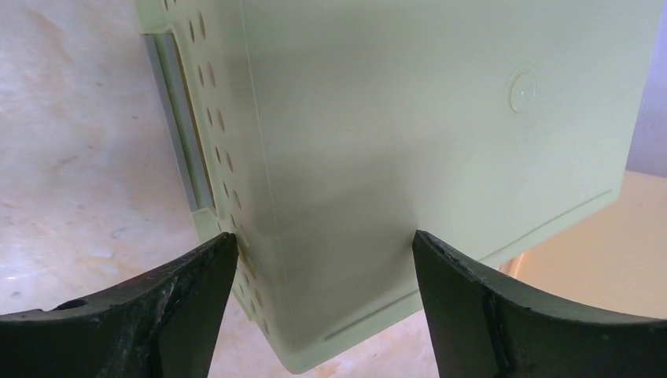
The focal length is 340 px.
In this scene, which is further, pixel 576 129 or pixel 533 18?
pixel 576 129

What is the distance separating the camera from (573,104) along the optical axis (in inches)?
7.20

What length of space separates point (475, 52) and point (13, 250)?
0.692 feet

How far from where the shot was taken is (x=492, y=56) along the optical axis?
14.2 cm

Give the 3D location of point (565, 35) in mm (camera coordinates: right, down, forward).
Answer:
(112, -76, 163)

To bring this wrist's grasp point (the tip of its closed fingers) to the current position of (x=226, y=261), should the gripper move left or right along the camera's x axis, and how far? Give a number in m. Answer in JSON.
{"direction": "left", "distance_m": 0.037}

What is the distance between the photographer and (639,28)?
0.193 m

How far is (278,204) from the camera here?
0.366 feet

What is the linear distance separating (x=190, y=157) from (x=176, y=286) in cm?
9.4

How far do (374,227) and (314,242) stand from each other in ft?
0.087

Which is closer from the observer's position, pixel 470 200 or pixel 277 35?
pixel 277 35

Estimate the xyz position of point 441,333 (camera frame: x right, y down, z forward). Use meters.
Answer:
(0.036, 0.047, 0.112)

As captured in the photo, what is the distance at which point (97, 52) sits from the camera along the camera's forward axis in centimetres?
14.0

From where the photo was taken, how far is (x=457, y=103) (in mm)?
140

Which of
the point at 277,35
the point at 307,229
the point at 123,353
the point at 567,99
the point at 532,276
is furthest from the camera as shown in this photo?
the point at 532,276

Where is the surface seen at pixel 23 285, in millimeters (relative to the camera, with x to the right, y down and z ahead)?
(-137, 42, 149)

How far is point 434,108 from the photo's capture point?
0.134 meters

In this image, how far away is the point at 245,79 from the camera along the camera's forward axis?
0.317ft

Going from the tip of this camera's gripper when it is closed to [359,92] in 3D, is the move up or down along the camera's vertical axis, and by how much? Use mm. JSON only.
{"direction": "up", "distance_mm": 54}

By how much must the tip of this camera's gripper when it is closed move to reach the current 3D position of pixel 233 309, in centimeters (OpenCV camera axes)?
(-5.7, 5.1, 5.7)

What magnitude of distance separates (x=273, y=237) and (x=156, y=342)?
46mm

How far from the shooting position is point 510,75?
0.498 feet

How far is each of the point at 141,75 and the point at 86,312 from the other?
0.393ft

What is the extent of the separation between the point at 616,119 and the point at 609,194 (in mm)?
56

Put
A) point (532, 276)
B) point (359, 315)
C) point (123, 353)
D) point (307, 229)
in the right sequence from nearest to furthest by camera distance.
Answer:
1. point (123, 353)
2. point (307, 229)
3. point (359, 315)
4. point (532, 276)

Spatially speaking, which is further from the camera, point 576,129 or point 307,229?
point 576,129

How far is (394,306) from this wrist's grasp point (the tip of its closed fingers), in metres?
0.045
